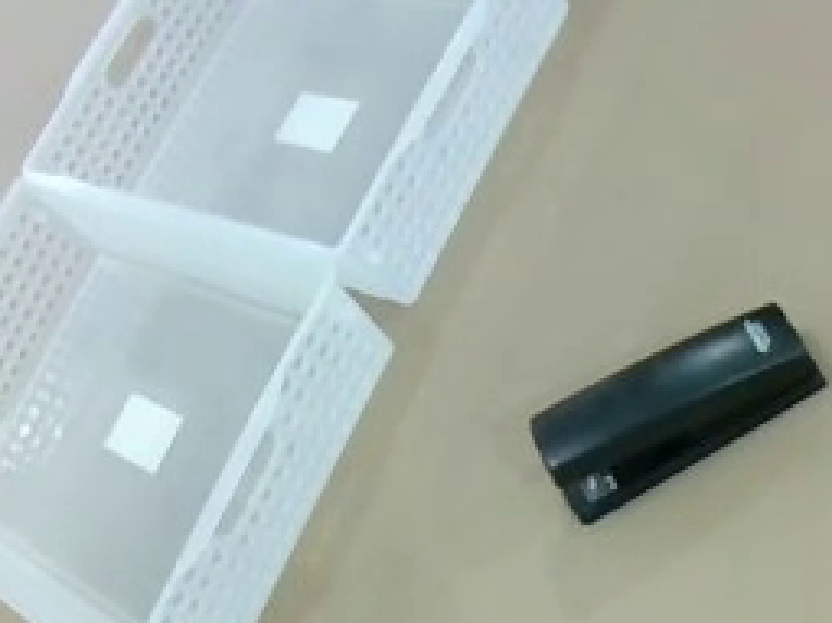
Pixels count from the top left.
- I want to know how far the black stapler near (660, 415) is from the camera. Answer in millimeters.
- It's about 457 millimeters away.
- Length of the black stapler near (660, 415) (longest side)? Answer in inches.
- Roughly 4.4 inches.
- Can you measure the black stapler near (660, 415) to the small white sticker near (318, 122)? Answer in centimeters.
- My estimate is 32.9 centimeters.
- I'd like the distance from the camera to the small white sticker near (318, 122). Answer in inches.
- It's about 26.8 inches away.
